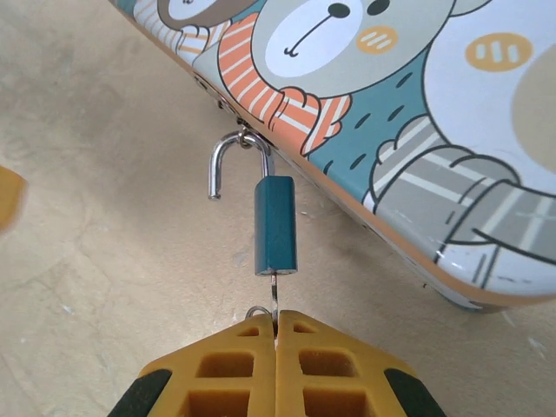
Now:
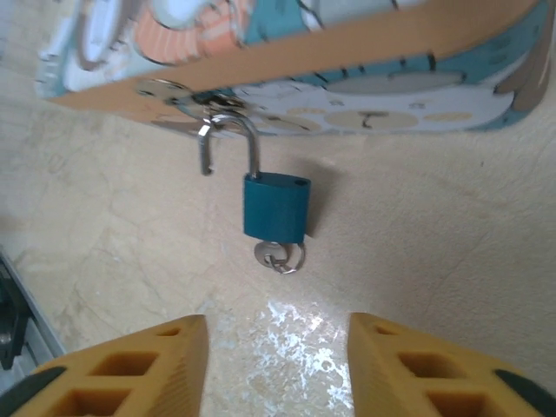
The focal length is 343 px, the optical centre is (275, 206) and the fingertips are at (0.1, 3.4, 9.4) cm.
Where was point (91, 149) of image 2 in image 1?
[74, 157]
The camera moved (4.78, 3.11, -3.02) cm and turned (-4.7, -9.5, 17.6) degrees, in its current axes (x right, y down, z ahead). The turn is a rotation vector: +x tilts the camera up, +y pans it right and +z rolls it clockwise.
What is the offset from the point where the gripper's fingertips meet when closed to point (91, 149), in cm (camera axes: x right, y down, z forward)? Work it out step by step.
In image 1: (74, 157)
Lens distortion: small
Corrected for the turn = (74, 157) rotated by (4.7, 9.5, -17.6) degrees = (133, 184)
Disparity in x = 133 − 91 = 42 px
Pixels from centre = 133 − 275 = -142 px
Depth = (focal length × move right − pixels from centre × move ahead) / disparity = (343 × 4.78 − (-142) × (-3.02)) / 42 = (1639.54 − 428.84) / 42 = 1210.7 / 42 = 28.8 cm
Right of the camera ≈ -15.6 cm
Down from the camera ≈ -4.8 cm
From the fingertips = (right, down, depth) − fingertips = (-15.6, -4.8, 28.8) − (0.1, 3.4, 9.4) = (-15.7, -8.2, 19.4) cm
If I closed now, would that point be between the fingertips? no
